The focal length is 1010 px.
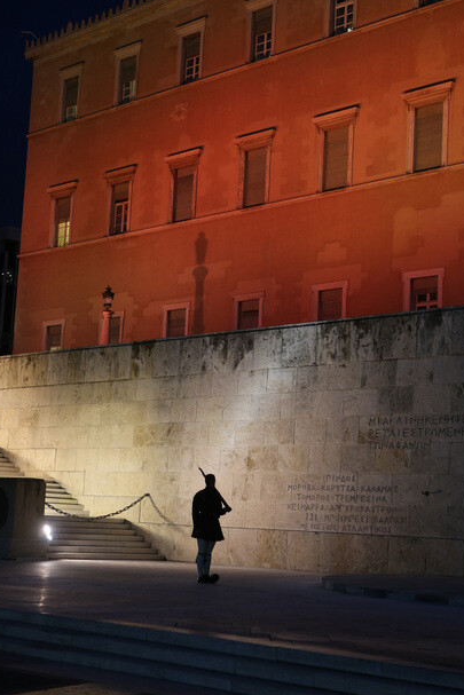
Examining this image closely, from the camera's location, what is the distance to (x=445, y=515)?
1747 cm

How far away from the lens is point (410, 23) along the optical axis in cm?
2533

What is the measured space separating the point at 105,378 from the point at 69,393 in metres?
1.30

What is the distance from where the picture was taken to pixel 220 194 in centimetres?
2870

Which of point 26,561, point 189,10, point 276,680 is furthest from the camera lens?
point 189,10

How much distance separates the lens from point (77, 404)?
24.2 meters

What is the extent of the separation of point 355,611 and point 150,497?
1097 cm

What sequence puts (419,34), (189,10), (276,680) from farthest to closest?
1. (189,10)
2. (419,34)
3. (276,680)

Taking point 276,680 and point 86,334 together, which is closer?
point 276,680

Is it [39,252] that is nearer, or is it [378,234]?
[378,234]

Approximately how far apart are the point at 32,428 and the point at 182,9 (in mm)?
13866

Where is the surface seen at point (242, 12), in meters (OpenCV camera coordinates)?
(0.30, -9.73, 29.05)

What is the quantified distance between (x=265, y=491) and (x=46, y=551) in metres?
4.37

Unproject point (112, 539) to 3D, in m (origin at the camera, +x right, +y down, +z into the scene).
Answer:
(-2.50, 4.04, 21.25)

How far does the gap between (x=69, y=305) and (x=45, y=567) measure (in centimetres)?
1604

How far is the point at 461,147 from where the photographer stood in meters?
24.2

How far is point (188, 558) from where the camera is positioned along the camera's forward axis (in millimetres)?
21015

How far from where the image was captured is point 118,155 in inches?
1247

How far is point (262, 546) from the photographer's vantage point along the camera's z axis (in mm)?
19705

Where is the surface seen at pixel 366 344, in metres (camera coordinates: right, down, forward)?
(2.54, -0.07, 19.07)

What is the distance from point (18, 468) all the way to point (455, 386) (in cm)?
1213

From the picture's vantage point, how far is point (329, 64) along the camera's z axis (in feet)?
87.9

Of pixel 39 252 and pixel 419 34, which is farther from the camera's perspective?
pixel 39 252
